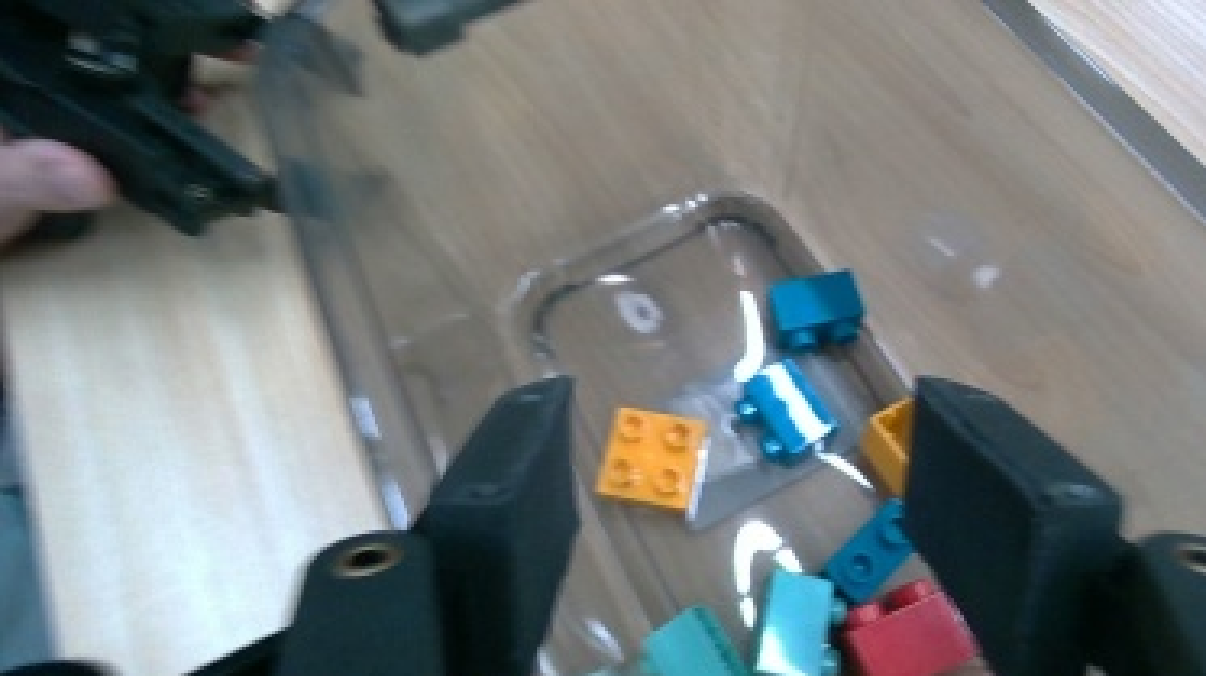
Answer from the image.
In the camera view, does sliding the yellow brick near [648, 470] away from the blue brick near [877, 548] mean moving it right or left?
left
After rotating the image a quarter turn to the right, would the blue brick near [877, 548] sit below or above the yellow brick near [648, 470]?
below
